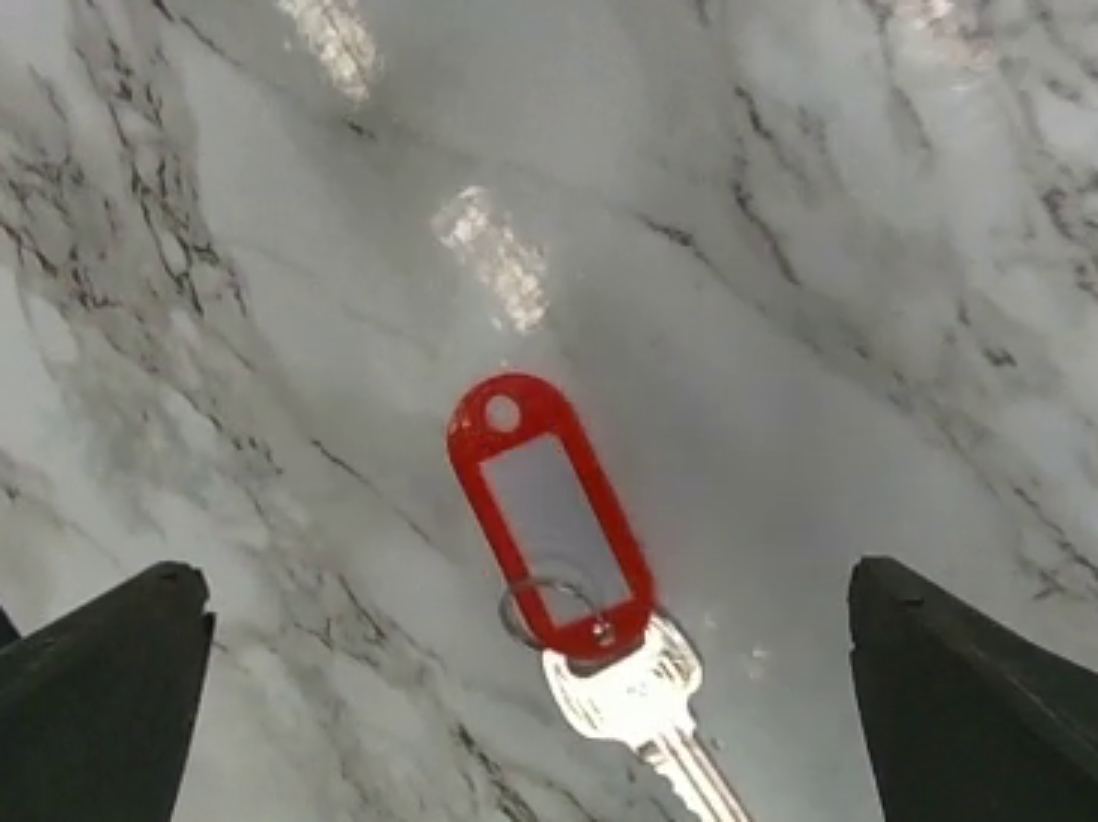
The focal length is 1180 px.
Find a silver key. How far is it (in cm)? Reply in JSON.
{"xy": [631, 703], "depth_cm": 19.6}
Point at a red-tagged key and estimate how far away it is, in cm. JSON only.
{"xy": [538, 487], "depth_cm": 19.1}
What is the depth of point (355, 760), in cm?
21.1
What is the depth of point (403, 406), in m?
0.19
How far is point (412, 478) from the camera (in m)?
0.20
